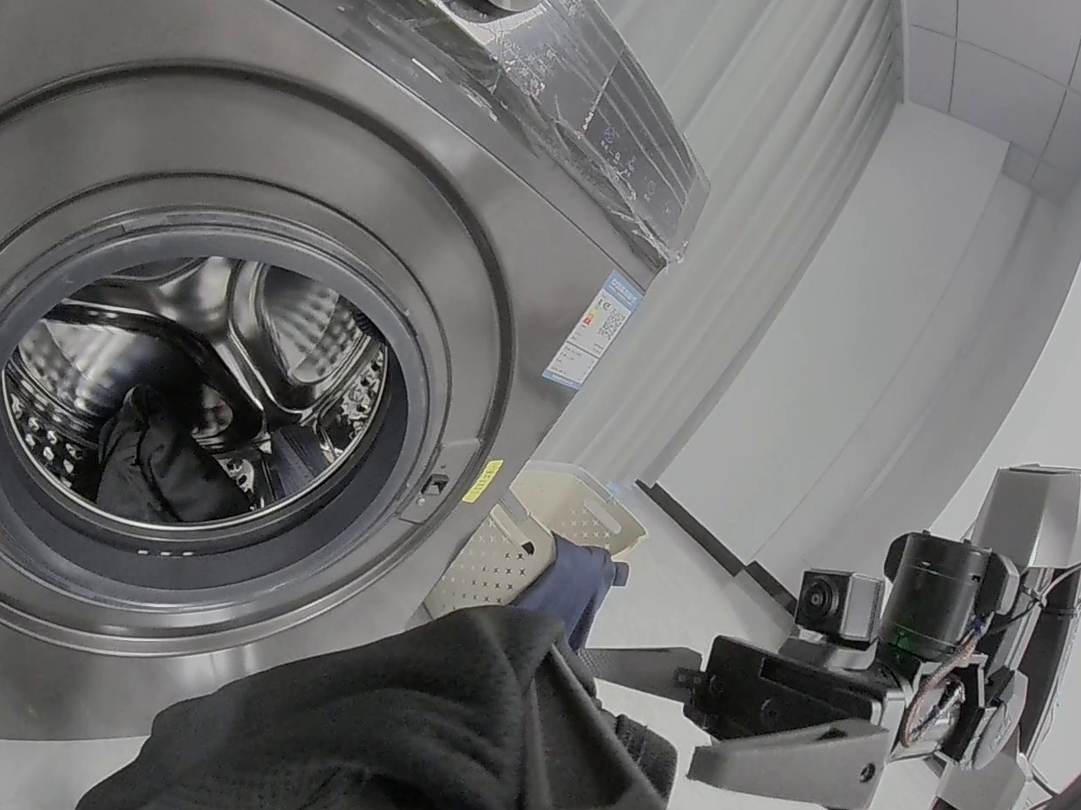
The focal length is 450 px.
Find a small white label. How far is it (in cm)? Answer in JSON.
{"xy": [612, 306], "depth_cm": 38.9}
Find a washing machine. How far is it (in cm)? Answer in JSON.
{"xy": [185, 80], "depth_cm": 14.4}
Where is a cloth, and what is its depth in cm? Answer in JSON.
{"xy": [161, 478], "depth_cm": 40.6}
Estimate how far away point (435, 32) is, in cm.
17.8
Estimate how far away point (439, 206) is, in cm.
25.2
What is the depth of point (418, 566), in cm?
46.6
